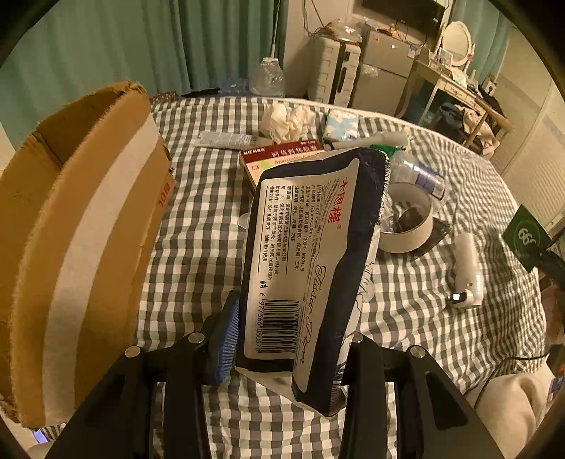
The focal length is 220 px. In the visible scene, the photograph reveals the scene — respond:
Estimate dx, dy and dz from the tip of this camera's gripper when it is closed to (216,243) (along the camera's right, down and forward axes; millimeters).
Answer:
(-59, -33, 87)

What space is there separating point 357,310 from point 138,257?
0.614 ft

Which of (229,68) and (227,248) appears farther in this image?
(229,68)

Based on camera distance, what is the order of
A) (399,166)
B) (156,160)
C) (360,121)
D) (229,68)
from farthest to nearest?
1. (229,68)
2. (360,121)
3. (399,166)
4. (156,160)

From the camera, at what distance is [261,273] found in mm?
99

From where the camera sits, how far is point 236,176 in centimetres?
25.6

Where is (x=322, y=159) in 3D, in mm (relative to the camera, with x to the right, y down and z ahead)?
(21, -36, 90)

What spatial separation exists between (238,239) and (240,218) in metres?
0.03

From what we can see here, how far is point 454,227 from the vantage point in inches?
9.63

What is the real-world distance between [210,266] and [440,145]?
470 millimetres

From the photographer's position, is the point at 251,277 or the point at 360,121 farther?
the point at 360,121

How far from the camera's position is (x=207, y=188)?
0.25 metres

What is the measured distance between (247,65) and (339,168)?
1.98 metres

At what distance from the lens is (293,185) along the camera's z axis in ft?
0.32

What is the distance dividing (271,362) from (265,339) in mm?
12

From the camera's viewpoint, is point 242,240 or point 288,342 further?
point 242,240

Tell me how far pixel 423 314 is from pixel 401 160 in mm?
189

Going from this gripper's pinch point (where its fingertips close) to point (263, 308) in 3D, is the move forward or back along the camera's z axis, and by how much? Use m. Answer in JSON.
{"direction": "back", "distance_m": 0.035}

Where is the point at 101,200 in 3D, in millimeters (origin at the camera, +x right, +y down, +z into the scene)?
(-115, -27, 108)

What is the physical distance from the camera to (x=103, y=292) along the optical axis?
0.12m

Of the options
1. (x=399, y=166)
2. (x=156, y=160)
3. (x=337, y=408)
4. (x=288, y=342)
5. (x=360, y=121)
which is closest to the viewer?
(x=337, y=408)

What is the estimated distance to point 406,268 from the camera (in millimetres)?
212

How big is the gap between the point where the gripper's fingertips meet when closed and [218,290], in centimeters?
8.3

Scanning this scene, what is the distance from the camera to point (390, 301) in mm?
194

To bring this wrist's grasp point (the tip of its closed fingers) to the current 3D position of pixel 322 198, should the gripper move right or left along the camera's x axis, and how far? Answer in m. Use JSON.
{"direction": "right", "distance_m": 0.020}

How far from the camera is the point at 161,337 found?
0.17m

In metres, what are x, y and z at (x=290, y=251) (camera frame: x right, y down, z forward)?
(0.007, 0.004, 0.095)
